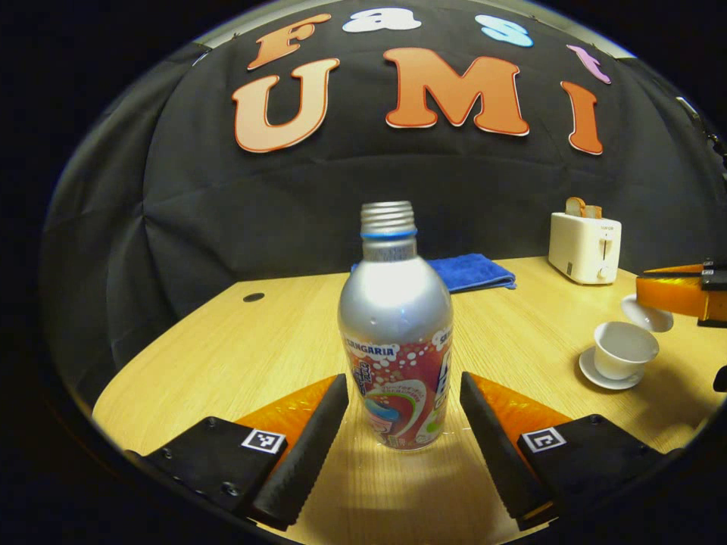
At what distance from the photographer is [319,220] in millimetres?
548

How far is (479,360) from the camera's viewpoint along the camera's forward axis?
223mm

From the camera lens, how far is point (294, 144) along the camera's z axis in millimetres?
466

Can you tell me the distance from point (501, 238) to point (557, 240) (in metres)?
0.151

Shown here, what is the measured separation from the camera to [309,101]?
417 millimetres

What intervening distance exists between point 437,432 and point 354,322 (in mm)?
124

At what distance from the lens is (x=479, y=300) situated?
0.369 meters

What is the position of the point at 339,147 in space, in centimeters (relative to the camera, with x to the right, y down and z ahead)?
(-6.2, -31.0, 46.6)

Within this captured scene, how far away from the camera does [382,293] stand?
100 millimetres

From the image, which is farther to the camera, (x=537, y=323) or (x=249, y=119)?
(x=249, y=119)

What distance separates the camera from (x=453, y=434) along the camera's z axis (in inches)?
5.60

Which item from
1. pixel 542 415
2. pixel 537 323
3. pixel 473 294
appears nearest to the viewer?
pixel 542 415

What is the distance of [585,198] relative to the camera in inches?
16.09

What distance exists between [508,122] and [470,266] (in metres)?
0.424

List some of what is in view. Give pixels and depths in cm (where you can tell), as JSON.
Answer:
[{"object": "teacup", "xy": [624, 349]}, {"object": "water bottle", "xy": [395, 333]}, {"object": "table", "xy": [235, 356], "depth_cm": 29.4}]

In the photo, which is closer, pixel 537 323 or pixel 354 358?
pixel 354 358

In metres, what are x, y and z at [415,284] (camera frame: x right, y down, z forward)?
(0.022, 0.006, 0.102)

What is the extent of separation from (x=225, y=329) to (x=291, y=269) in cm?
27.3
